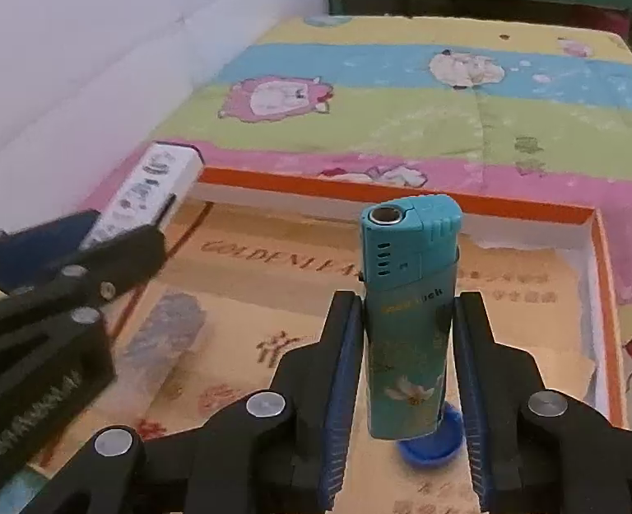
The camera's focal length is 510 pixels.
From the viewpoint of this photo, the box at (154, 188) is 7.5in away.
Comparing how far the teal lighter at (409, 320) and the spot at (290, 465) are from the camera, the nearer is the spot at (290, 465).
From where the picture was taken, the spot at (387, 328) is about 4.7in away.
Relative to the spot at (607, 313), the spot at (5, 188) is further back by 4.3in.
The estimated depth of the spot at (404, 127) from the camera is 16.6in.
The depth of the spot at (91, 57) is 15.2in.
